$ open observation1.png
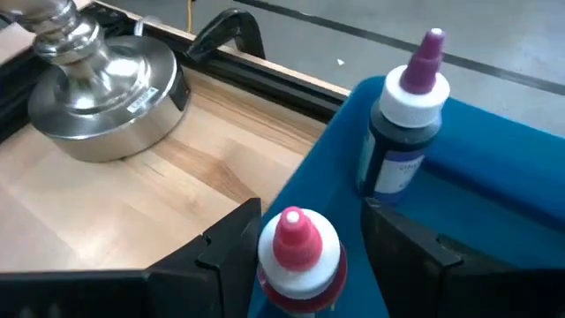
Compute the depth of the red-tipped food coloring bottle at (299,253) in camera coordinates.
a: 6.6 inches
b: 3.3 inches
b: 3.3 inches
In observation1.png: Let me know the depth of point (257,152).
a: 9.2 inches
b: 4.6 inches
a: 9.2 inches
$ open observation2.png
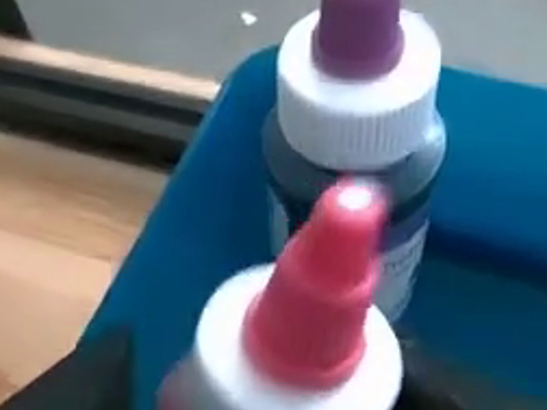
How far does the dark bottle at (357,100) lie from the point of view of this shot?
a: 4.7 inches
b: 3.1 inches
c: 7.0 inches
a: 4.7 inches
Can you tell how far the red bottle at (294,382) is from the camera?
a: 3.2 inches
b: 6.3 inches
a: 3.2 inches
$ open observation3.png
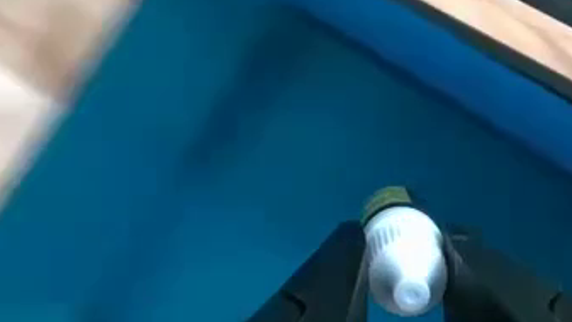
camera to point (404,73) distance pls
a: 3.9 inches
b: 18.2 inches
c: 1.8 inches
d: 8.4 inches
d: 8.4 inches
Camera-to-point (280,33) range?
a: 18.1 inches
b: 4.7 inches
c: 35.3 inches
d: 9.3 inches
d: 9.3 inches
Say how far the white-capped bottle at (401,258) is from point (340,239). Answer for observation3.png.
0.4 inches.
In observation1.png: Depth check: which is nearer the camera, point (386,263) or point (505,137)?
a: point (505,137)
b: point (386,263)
b: point (386,263)
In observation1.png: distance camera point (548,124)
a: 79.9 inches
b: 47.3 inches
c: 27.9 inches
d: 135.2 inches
b: 47.3 inches
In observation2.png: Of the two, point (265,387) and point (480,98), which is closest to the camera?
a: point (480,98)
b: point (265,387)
b: point (265,387)
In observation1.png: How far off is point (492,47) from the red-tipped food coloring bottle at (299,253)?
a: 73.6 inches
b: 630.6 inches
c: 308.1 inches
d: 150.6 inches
a: 73.6 inches
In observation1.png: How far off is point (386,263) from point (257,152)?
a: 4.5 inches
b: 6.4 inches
b: 6.4 inches
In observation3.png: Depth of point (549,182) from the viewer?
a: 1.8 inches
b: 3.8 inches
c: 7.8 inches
c: 7.8 inches
